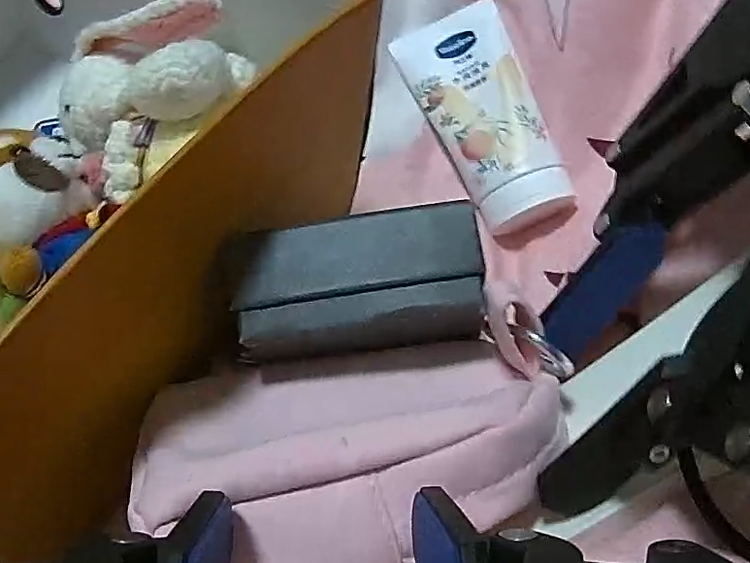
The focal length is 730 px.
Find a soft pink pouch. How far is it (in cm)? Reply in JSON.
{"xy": [319, 454], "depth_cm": 16.9}
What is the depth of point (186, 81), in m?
0.23
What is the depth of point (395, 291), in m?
0.20
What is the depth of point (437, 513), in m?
0.13
